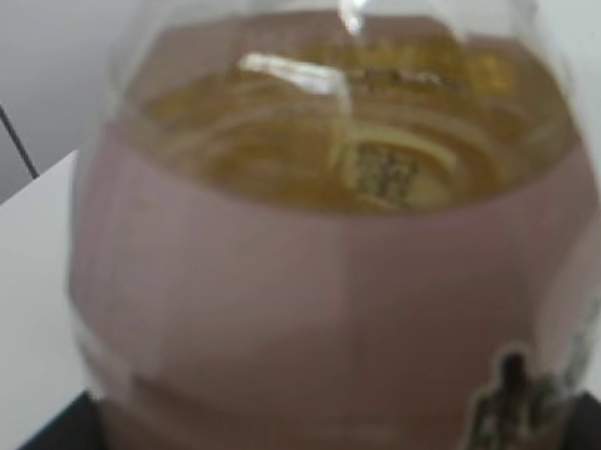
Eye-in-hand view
* **farther from camera (point column 582, row 93 vs point column 45, row 409):** point column 582, row 93
* **depth of point column 52, row 345:** 32.8 centimeters
* **closer: point column 597, row 165 or point column 5, row 92:** point column 597, row 165
* **depth to point column 11, row 215:** 42.6 centimeters
* **point column 5, row 136 z-depth:** 53.1 centimeters
